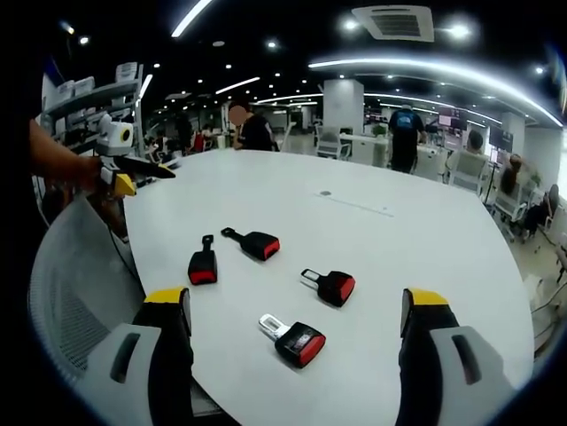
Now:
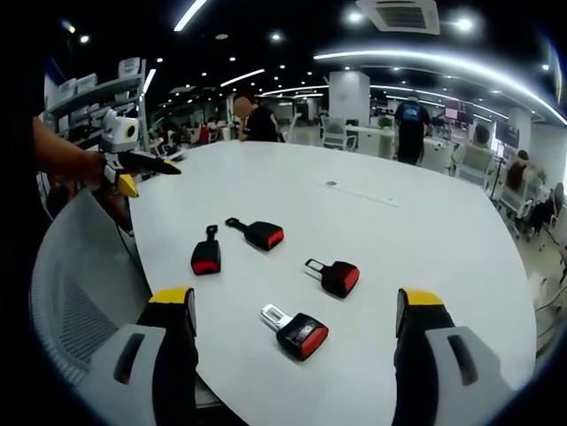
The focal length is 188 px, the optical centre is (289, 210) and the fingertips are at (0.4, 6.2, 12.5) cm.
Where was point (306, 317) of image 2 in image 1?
[303, 326]
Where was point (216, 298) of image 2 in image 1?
[214, 307]
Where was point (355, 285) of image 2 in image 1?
[351, 294]
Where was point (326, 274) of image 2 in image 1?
[322, 284]
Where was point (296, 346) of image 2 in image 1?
[294, 355]
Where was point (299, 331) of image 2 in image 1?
[297, 340]
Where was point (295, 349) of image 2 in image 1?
[293, 357]
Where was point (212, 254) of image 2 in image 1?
[208, 264]
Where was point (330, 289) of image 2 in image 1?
[327, 299]
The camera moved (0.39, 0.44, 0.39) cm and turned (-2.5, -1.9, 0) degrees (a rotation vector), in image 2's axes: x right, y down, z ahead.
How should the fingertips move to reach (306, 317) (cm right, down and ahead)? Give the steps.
Same point in image 1: (303, 326)
Lens distortion: too large to triangulate
Depth by eye ≈ 20.0 cm
Right of the camera ≈ 2.0 cm
Down from the camera ≈ 12.9 cm
From the fingertips = (right, down, depth) − fingertips = (2.0, 12.9, 20.0) − (0.4, 6.2, 12.5) = (1.6, 6.7, 7.5) cm
Would closing now pinch that exact spot? no
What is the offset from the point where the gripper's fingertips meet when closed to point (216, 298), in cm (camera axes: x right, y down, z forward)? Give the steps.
Same point in image 1: (214, 307)
Lens distortion: too large to triangulate
Depth by eye ≈ 25.2 cm
Right of the camera ≈ -11.3 cm
Down from the camera ≈ 13.6 cm
From the fingertips = (right, down, depth) − fingertips = (-11.3, 13.6, 25.2) − (0.4, 6.2, 12.5) = (-11.7, 7.4, 12.7) cm
Would closing now pinch that exact spot? no
